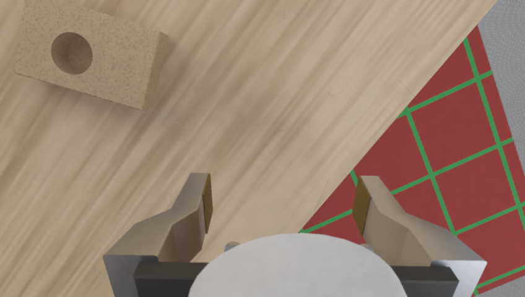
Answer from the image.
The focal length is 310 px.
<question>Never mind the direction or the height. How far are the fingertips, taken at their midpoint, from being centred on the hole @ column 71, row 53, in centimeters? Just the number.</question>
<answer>12</answer>
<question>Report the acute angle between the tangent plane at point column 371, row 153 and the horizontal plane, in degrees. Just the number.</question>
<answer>1</answer>
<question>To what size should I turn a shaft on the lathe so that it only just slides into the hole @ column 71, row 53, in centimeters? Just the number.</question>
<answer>2</answer>
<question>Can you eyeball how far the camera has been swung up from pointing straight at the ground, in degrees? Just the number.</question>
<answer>12</answer>
